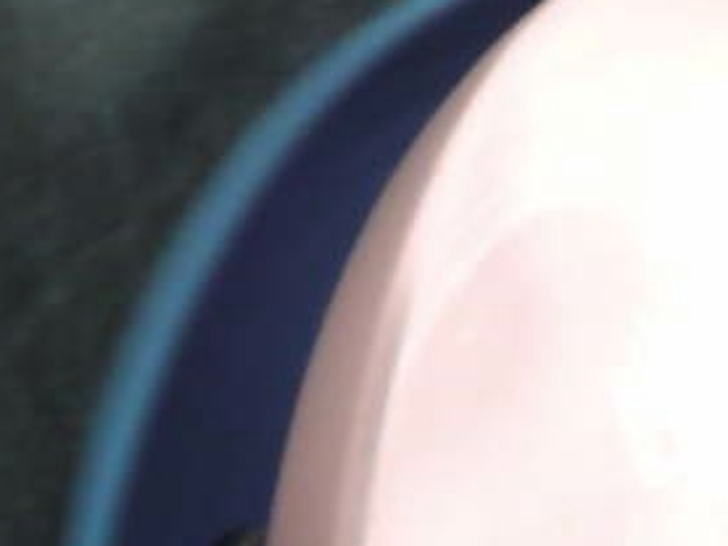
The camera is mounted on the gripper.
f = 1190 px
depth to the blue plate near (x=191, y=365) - 169 millimetres.
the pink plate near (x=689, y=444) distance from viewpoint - 207 millimetres.
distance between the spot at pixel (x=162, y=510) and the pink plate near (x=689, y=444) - 93 millimetres.
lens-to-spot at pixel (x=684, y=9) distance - 177 millimetres.
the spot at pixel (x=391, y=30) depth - 193 millimetres.
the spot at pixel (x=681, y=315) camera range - 204 millimetres.
